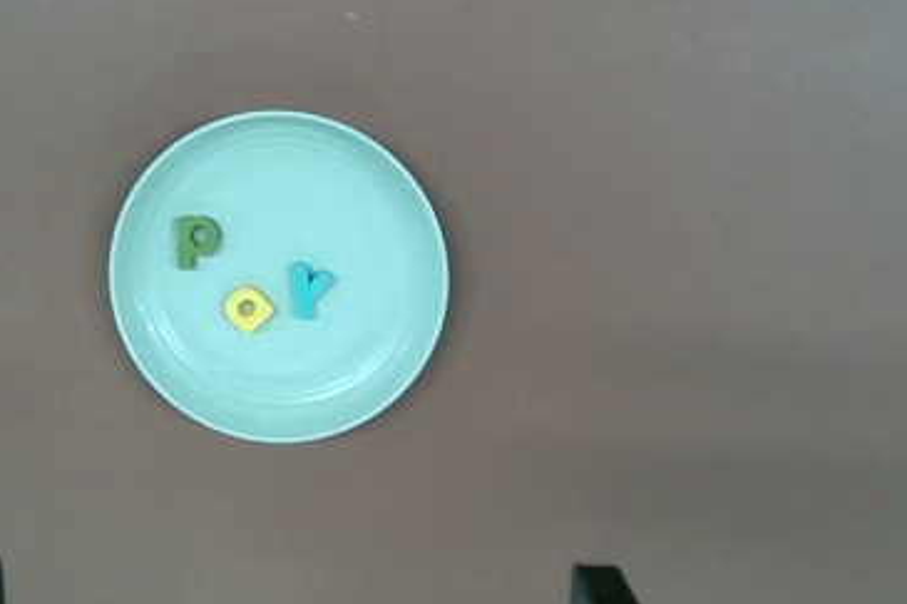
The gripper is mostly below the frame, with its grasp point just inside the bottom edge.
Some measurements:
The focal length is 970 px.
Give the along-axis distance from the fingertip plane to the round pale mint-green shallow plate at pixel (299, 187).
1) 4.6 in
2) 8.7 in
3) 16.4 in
3

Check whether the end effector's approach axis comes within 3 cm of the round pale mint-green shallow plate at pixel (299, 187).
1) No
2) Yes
1

